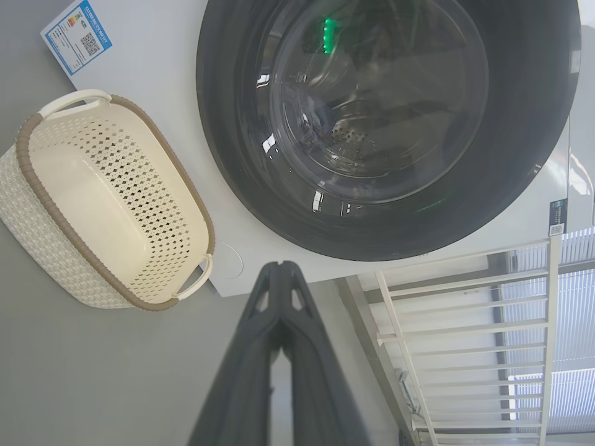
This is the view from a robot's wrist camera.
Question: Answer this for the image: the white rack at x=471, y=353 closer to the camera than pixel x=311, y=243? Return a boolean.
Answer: False

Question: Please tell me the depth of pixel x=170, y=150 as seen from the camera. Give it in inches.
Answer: 18.1 inches

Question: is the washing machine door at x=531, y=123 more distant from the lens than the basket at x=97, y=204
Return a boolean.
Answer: False

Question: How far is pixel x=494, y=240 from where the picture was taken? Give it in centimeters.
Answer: 47.7 centimeters

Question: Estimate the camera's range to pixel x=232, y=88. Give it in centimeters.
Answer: 38.5 centimeters

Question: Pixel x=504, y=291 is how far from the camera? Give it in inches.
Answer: 54.2 inches

